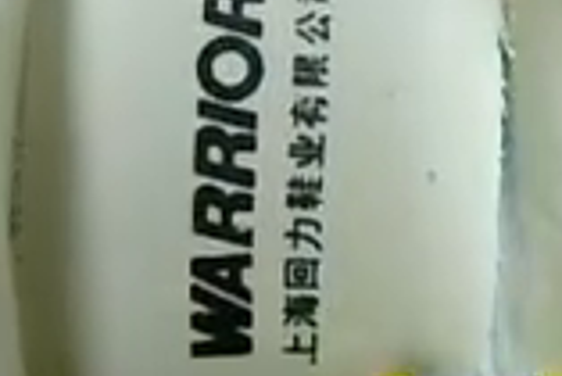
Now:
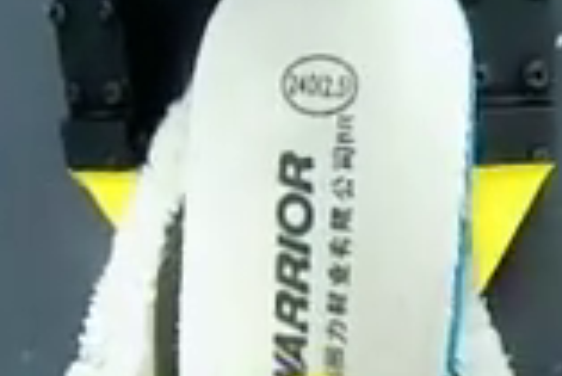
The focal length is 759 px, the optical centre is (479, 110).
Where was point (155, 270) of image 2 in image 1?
out of view
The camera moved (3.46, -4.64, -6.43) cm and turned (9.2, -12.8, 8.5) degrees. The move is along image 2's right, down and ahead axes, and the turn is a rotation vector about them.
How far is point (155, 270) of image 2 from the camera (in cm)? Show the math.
In image 1: out of view, so can't triangulate
Depth by eye ≈ 14.1 cm
